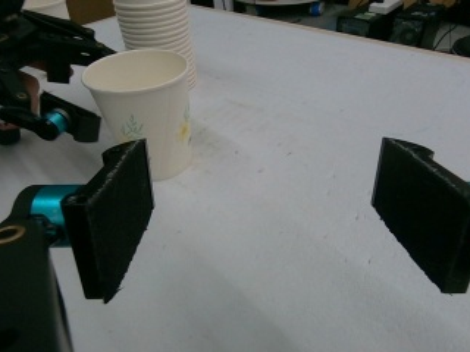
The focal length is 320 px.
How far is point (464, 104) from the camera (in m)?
0.31
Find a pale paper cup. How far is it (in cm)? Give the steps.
Pixel: (152, 99)
Opposite edges: (103, 116), (188, 112)
Size in the image = sqrt((188 - 103)^2 + (116 - 112)^2) = 85 px
Actual size ≈ 5.8 cm
Distance = focal length * actual size / size in the image = 320 * 5.8 / 85 = 21.8 cm
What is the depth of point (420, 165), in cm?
8.4
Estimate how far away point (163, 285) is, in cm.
18.1
